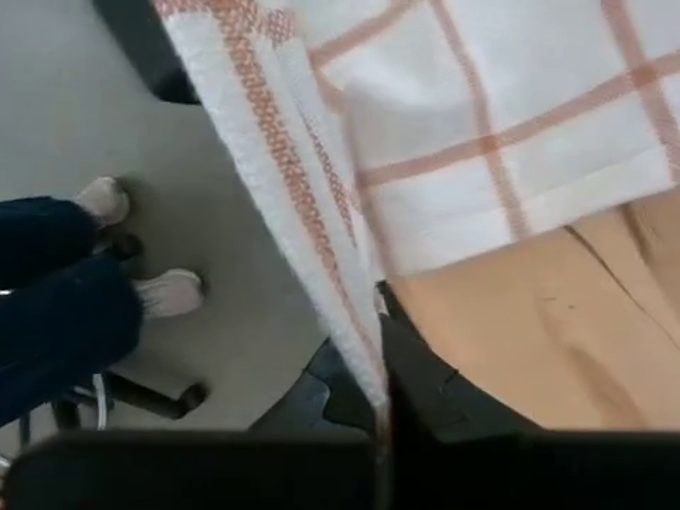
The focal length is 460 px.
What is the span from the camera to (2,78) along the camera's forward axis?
100.7 centimetres

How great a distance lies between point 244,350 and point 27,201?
1.785ft

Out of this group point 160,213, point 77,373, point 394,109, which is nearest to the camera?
point 394,109

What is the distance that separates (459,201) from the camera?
196 mm

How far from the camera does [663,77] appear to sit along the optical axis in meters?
0.172

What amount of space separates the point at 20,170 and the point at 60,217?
0.993 feet

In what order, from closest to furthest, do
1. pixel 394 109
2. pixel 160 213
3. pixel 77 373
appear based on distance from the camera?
pixel 394 109 → pixel 77 373 → pixel 160 213

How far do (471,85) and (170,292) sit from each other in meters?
0.934

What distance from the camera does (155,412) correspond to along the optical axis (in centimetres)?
106.9

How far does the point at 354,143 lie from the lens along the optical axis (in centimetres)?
19.2

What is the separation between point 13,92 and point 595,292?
1.240 m

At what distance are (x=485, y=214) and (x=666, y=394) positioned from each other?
0.109 meters

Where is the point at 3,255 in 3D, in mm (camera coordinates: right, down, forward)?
(-584, 1, 773)

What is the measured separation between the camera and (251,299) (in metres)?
1.040

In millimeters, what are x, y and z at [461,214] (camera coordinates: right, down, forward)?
(51, -17, 197)

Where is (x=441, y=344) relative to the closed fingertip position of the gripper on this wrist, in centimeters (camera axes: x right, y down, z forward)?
(4.0, 2.3, 10.4)

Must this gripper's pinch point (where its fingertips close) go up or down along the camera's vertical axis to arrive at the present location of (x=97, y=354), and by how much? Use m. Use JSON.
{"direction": "down", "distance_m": 0.170}

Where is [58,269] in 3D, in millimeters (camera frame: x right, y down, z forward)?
(-545, 29, 869)

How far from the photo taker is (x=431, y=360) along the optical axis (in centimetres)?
7.8

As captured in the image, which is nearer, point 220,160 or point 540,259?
point 540,259

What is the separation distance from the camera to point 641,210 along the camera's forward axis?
0.183 m

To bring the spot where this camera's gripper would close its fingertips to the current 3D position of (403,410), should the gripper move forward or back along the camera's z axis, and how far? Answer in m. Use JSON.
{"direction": "back", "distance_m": 0.036}

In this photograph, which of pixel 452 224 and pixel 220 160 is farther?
pixel 220 160

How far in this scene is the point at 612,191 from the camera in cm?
18.3

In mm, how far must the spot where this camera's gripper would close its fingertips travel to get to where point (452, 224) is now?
103

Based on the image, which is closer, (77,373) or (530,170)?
(530,170)

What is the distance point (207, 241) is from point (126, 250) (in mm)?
189
